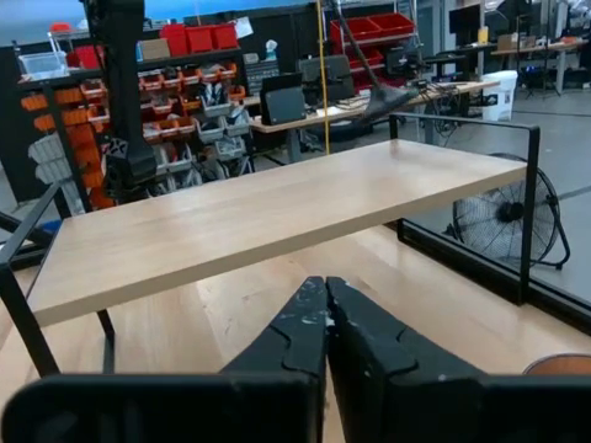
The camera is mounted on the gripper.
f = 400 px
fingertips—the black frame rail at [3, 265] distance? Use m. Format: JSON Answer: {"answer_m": 0.198}
